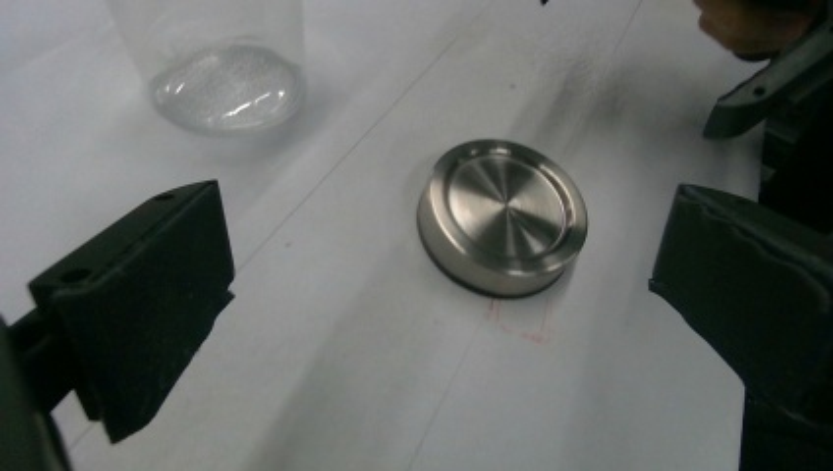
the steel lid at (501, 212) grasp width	67 mm
